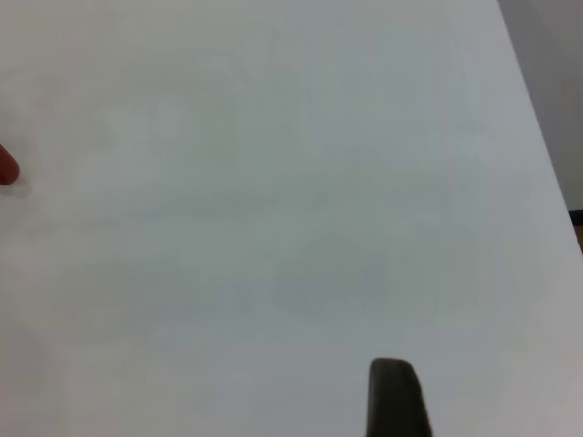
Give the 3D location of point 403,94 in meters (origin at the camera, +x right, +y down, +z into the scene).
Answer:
(0.101, -0.111, 0.593)

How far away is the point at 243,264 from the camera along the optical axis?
1.678 ft

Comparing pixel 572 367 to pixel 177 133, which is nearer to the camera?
pixel 572 367

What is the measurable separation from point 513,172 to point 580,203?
0.85 m

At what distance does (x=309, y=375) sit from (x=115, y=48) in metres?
0.36

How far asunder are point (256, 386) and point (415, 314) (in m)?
0.13

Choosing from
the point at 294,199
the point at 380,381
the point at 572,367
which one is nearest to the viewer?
the point at 380,381

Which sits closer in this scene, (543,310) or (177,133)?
(543,310)

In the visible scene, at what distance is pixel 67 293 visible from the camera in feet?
1.64

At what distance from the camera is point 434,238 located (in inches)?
20.54

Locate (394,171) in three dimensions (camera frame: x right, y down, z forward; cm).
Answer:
(8.6, -3.9, 55.3)

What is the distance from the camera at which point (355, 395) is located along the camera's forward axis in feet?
1.51

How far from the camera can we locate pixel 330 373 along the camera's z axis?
1.537 ft

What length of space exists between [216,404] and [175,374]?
0.121ft

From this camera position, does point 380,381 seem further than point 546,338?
No

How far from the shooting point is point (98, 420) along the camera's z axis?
0.45 metres

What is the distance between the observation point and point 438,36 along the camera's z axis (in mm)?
627

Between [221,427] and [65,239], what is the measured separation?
197 millimetres

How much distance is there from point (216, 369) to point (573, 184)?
0.98 meters

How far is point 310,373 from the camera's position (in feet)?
1.54

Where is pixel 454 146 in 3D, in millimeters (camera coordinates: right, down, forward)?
(139, -61, 565)

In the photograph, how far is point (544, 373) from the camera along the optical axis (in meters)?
0.47

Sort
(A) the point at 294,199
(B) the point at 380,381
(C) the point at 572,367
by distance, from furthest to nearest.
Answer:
1. (A) the point at 294,199
2. (C) the point at 572,367
3. (B) the point at 380,381
